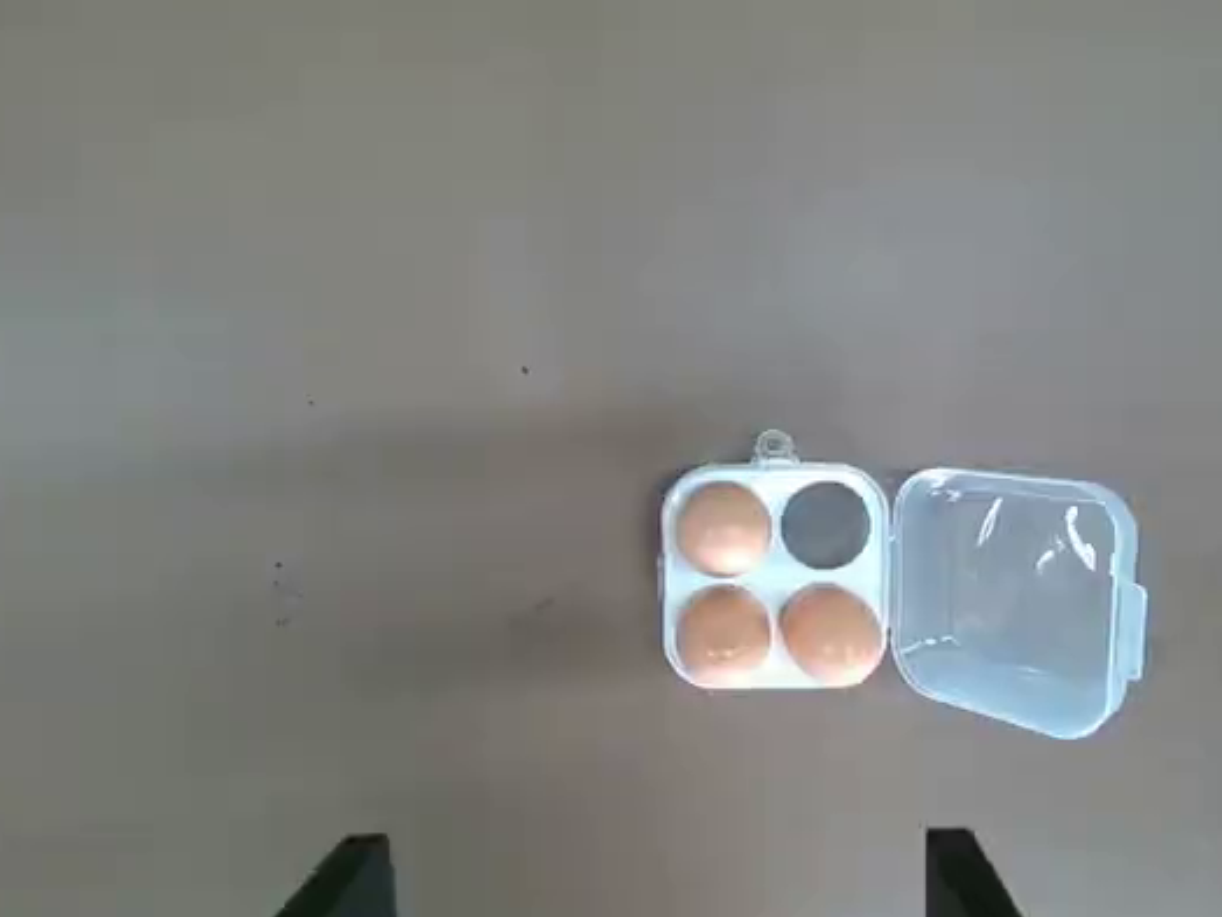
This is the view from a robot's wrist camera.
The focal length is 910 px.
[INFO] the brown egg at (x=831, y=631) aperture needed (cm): 4.7
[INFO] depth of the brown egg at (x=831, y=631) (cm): 39.8
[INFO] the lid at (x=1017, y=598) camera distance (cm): 38.6
